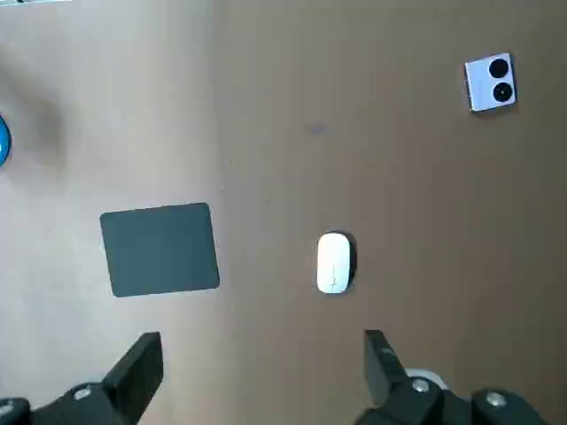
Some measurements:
Question: How long is the white mouse physically? (in centimeters)
Answer: About 10.9 centimeters

Question: Across, is the white mouse bigger than 12 centimeters? Yes or no?
Answer: No

Question: What's the camera depth reading for the white mouse? (in centimeters)
Answer: About 61.3 centimeters

